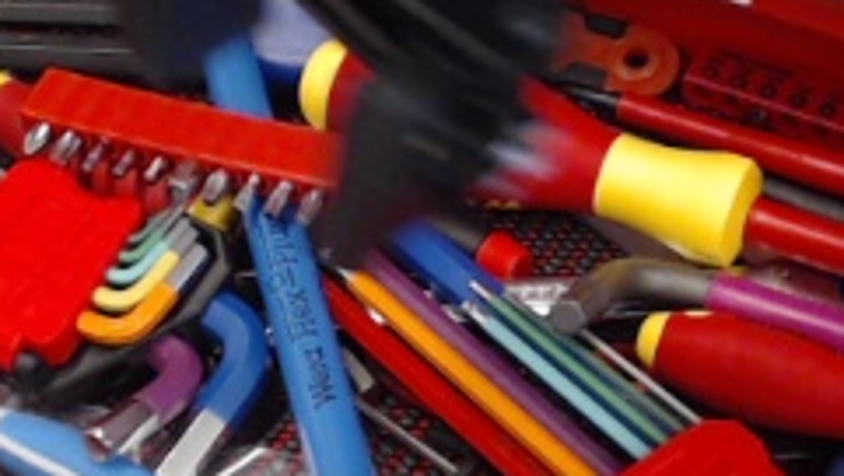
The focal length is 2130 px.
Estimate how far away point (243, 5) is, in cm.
36.4
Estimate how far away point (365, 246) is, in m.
0.322
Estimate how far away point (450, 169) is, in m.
0.308
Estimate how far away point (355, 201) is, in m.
0.316
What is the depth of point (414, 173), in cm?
30.1
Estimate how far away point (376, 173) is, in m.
0.306
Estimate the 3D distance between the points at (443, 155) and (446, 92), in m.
0.010
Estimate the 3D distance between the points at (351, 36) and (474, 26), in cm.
3.0
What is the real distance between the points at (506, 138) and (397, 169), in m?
0.016
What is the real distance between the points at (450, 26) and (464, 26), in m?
0.002
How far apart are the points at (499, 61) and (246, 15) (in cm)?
9.4
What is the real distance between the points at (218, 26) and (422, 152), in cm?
7.9
